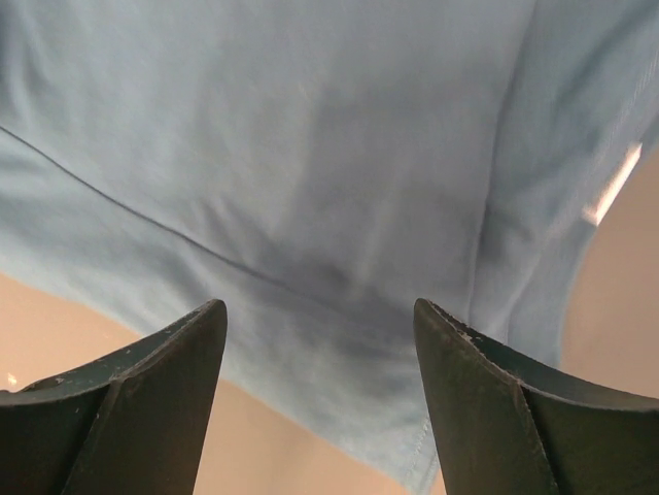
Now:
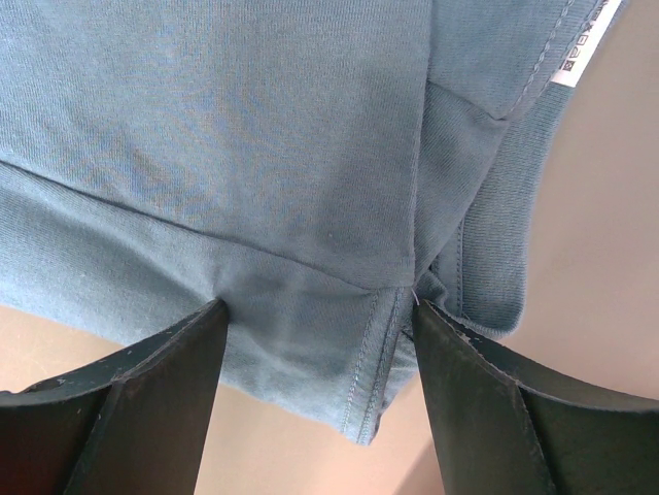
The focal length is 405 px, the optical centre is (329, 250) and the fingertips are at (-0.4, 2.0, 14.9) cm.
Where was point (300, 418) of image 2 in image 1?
[366, 466]
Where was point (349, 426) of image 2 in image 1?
[414, 473]
